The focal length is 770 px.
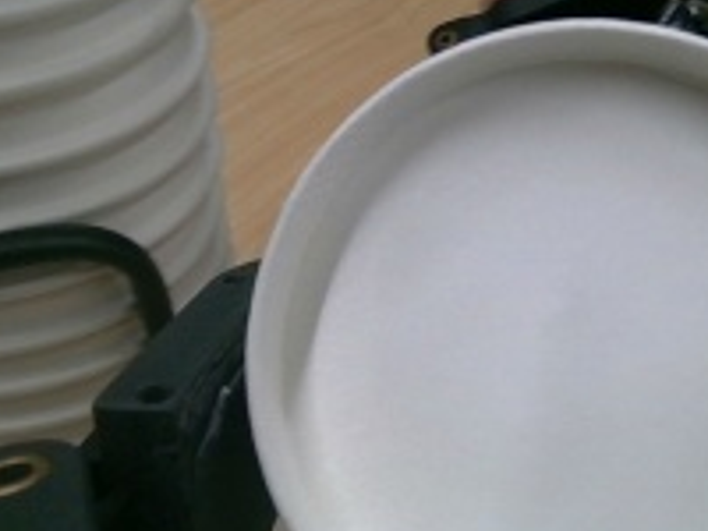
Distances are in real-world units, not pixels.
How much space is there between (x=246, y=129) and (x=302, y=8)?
13.1 centimetres

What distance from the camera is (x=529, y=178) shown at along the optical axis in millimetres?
72

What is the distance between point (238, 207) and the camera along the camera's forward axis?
0.344 metres

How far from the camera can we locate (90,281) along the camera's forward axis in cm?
15.7

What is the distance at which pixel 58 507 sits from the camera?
2.61 inches

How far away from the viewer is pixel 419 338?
2.91 inches

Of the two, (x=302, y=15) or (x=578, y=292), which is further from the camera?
(x=302, y=15)

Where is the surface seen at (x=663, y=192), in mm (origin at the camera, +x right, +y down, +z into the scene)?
(29, -7, 68)

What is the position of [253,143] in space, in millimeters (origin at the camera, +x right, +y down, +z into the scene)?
(-46, -58, 378)

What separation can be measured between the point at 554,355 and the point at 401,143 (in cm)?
2.5

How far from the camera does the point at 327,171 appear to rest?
7.1 cm

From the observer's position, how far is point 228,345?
0.082 metres

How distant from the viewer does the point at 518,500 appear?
0.070 m

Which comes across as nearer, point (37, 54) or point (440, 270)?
point (440, 270)

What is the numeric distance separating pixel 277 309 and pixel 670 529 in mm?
41

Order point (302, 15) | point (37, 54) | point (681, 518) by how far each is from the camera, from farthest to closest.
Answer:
point (302, 15), point (37, 54), point (681, 518)

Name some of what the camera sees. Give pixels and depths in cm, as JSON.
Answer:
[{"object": "cup", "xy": [610, 366], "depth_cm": 6.9}]

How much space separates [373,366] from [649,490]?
0.028 m
